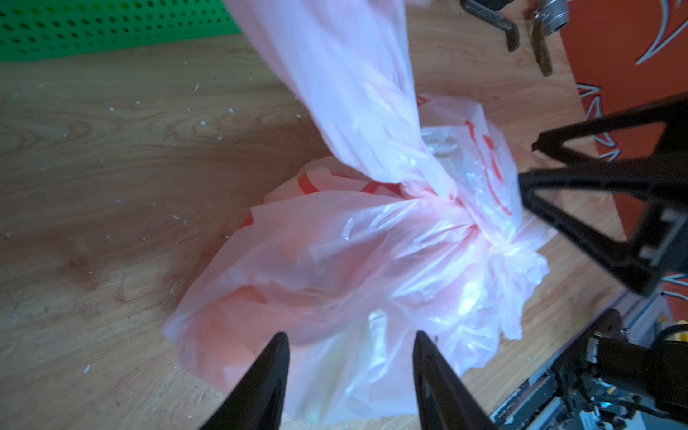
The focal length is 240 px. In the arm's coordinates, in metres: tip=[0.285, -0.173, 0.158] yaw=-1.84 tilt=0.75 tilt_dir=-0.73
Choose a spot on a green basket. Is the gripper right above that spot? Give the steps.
Green basket: at (68, 27)
Spot straight below the gripper: (288, 295)
Gap right in the picture ~ -0.157 m
Gap up in the picture ~ 0.173 m
Picture right, in the arm's axes = (cos(yaw), sin(yaw)) = (cos(-1.84), sin(-1.84)) = (-0.266, -0.964)
Picture up, in the arm's axes = (-sin(yaw), cos(yaw)) = (0.964, -0.266)
Move = gap right * picture right + gap up * picture up = -0.157 * (-0.266, -0.964) + 0.173 * (0.964, -0.266) = (0.209, 0.105) m
Goal = tip + move = (0.285, -0.173) + (0.209, 0.105) = (0.494, -0.068) m
Length of the move = sqrt(0.209**2 + 0.105**2) = 0.234 m
Lined up (within 0.02 m)? 0.234 >= 0.02, so no
